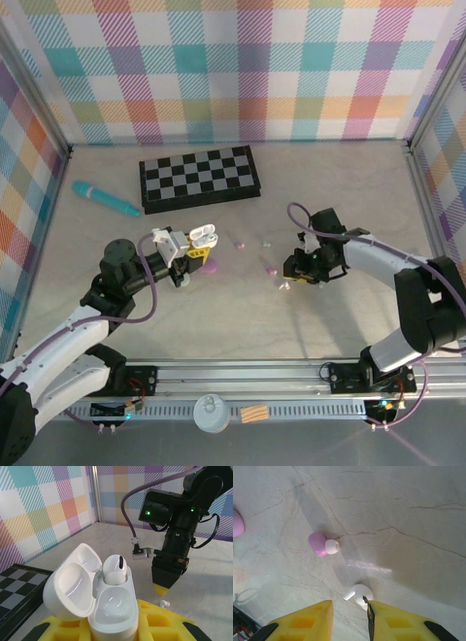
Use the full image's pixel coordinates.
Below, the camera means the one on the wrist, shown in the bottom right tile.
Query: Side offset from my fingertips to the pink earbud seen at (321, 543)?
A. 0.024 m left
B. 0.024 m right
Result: A
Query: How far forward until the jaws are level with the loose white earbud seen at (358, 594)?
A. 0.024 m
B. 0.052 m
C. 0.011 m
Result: A
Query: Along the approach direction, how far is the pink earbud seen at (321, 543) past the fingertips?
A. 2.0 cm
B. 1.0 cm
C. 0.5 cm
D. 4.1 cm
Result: D
